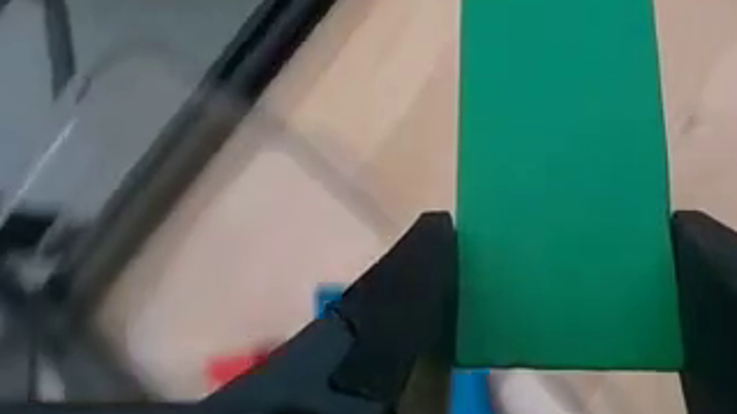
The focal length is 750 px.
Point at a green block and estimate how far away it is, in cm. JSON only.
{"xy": [567, 160], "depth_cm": 10.1}
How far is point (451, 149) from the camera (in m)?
0.337
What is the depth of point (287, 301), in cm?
34.6
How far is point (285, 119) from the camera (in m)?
0.361
